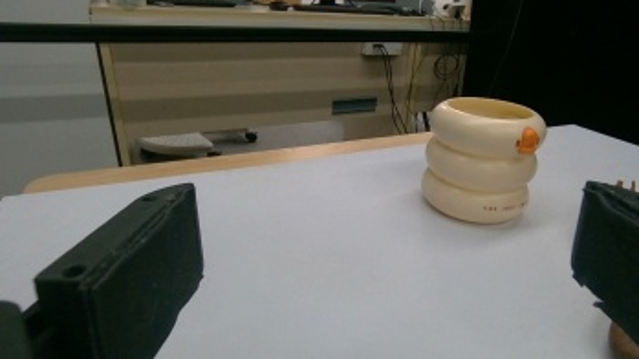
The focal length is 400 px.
grip width for the cup: 98 mm.
